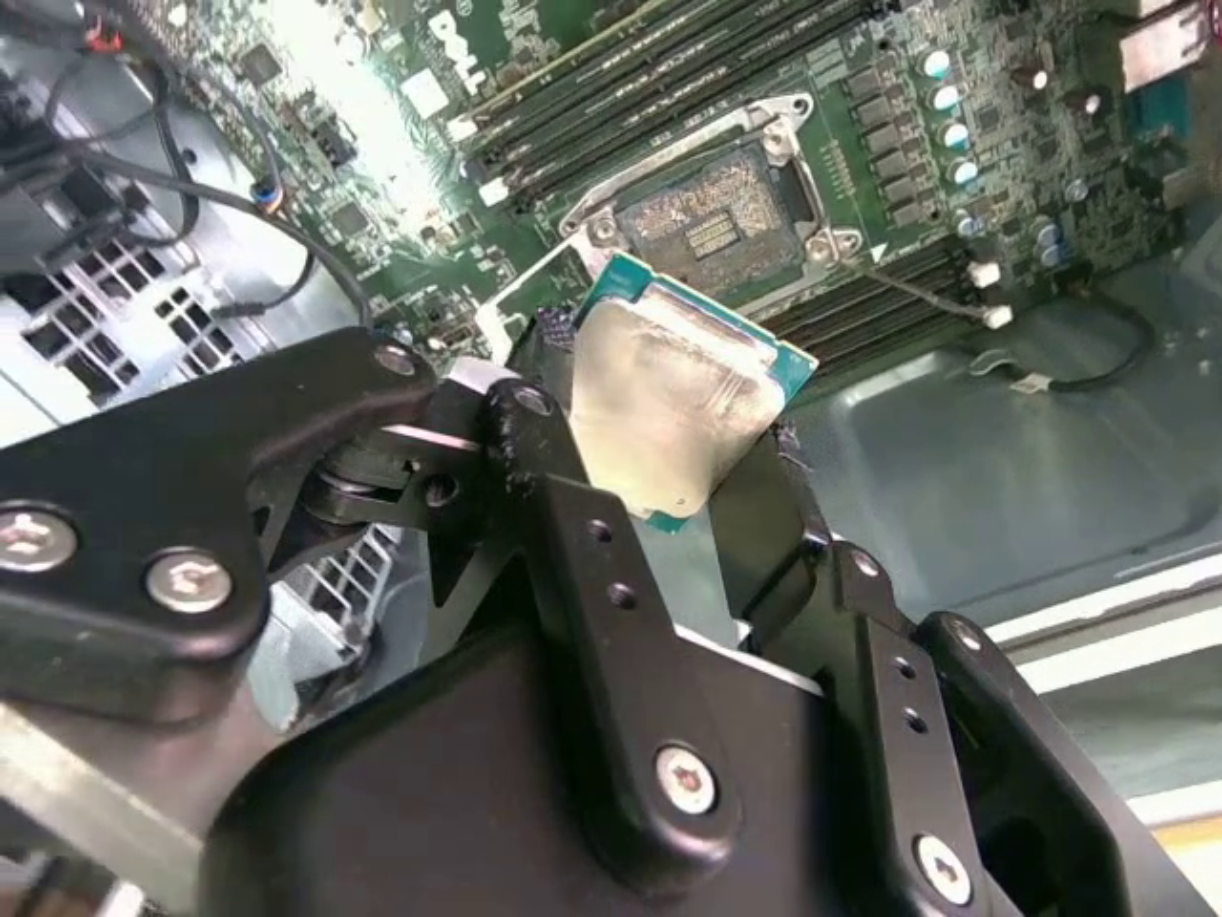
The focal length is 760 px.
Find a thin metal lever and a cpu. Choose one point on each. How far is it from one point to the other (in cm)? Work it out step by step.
Thin metal lever: pixel (919, 291), depth ≈ 30.0 cm
Cpu: pixel (667, 402), depth ≈ 14.7 cm
Difference in the image plane ≈ 12.5 cm
Depth difference = 30.0 - 14.7 = 15.3 cm
Distance = √(difference in the image plane² + depth difference²) = √(12.5² + 15.3²) = 19.8 cm
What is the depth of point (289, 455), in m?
0.081
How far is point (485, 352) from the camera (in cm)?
32.7
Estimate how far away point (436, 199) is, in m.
0.290
